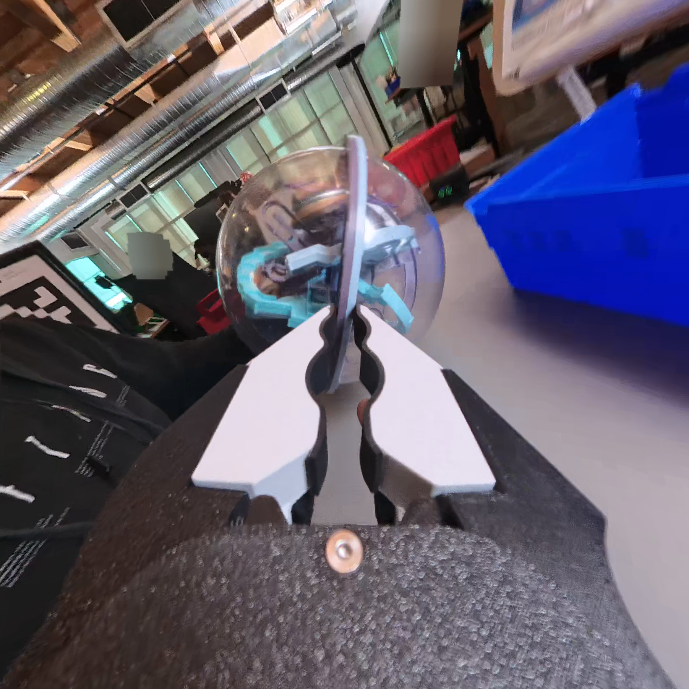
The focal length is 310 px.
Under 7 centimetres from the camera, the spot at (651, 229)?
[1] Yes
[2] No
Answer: [2]
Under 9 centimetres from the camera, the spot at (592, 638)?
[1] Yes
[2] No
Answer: [1]
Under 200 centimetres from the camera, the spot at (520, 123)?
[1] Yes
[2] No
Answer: [2]
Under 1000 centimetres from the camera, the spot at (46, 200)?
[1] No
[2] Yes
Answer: [2]
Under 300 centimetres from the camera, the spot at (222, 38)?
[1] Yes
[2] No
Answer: [2]
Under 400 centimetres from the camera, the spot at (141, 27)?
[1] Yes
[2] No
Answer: [1]
